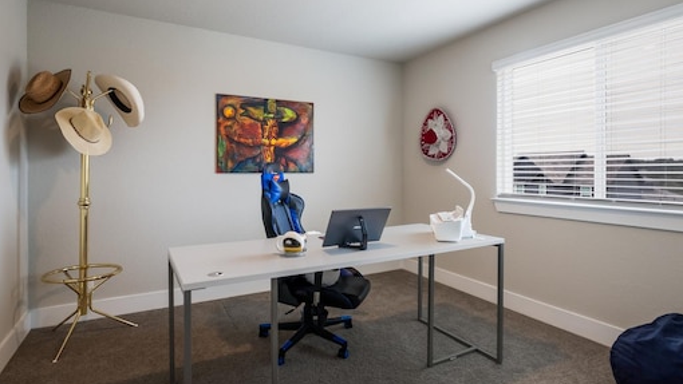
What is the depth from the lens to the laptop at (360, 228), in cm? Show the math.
Opposite edges: (325, 228), (384, 228)
Actual span across the view ≈ 32.0 cm
Apparent span = 384 − 325 = 59 px
Focal length ≈ 370 px
Depth = focal length × actual span ÷ apparent span = 370 × 32.0 ÷ 59 = 200.7 cm
